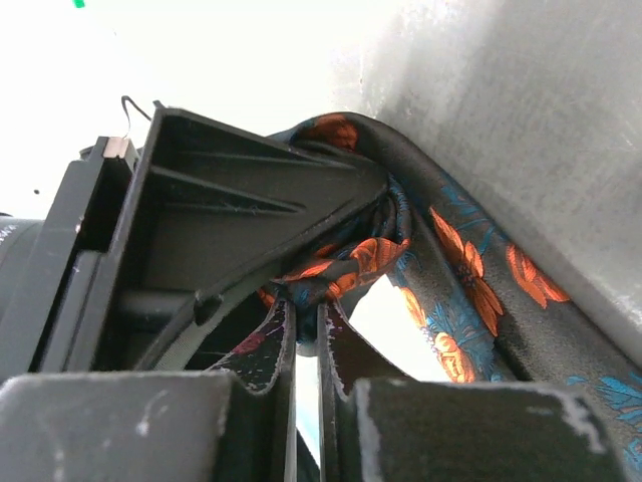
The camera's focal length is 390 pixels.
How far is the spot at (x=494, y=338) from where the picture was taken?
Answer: 12.6 cm
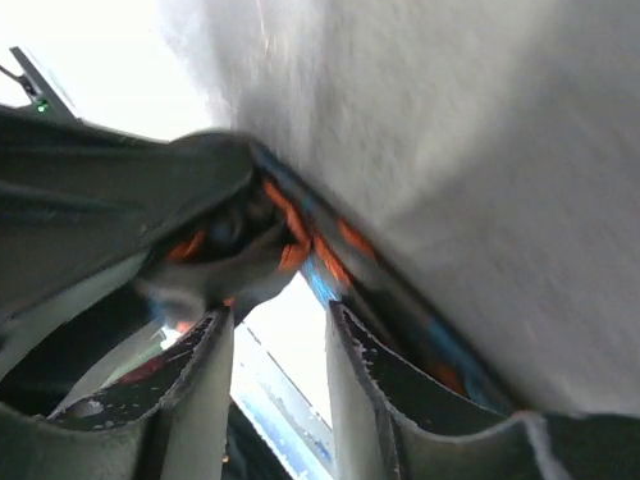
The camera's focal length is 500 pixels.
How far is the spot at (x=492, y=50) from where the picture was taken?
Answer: 6.6 cm
